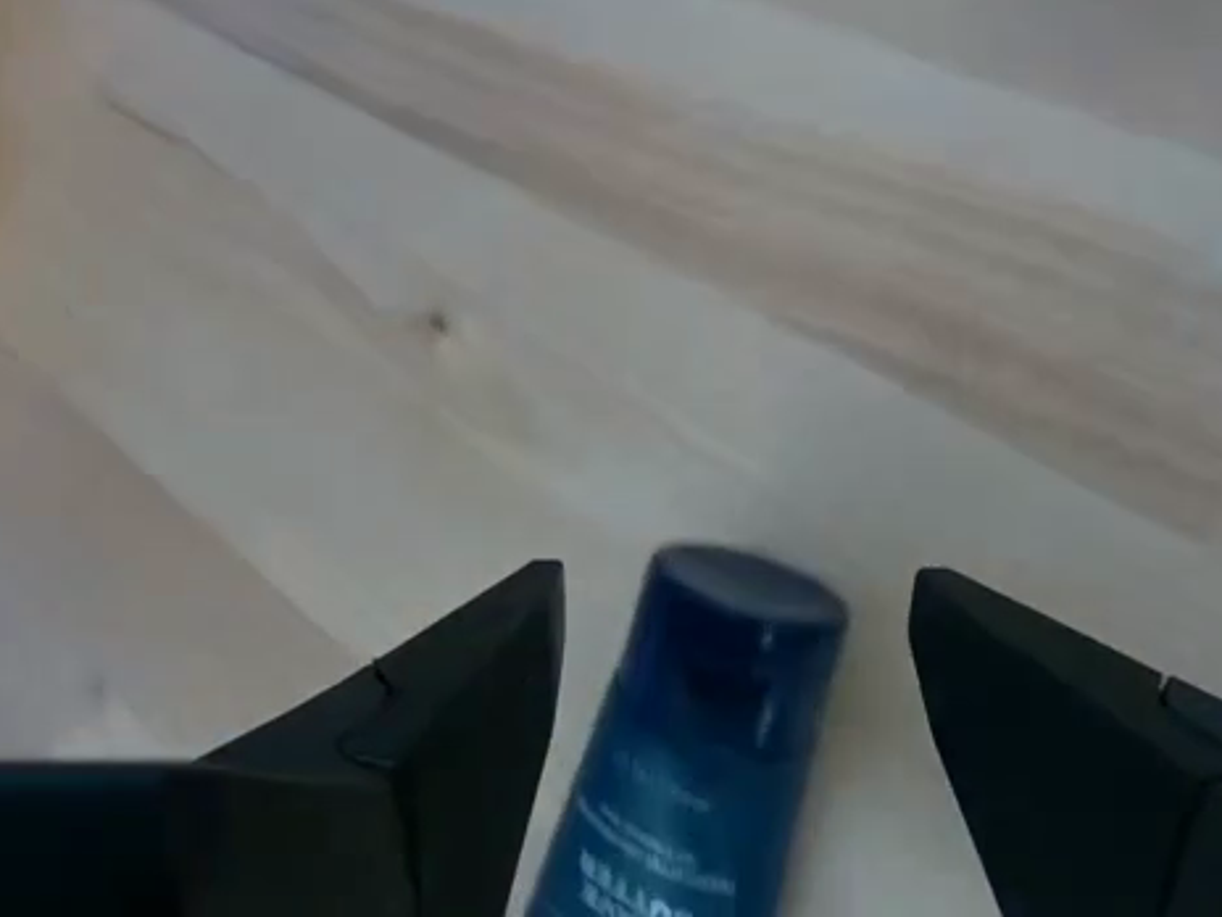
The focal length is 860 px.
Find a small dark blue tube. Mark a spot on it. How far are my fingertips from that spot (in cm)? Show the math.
Where the fingertips would meet: pixel (737, 599), depth ≈ 11.0 cm
Small dark blue tube: pixel (670, 847), depth ≈ 11.4 cm
Ahead = object depth − fingertip depth = 11.4 − 11.0 = 0.4 cm
Right of the fingertips ≈ -0.8 cm
Down from the fingertips ≈ 3.4 cm
Total distance = √(ahead² + right² + down²) = √(0.4² + (-0.8)² + 3.4²) = 3.5 cm
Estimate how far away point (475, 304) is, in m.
0.162
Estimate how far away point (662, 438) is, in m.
0.145
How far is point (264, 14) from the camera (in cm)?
19.2
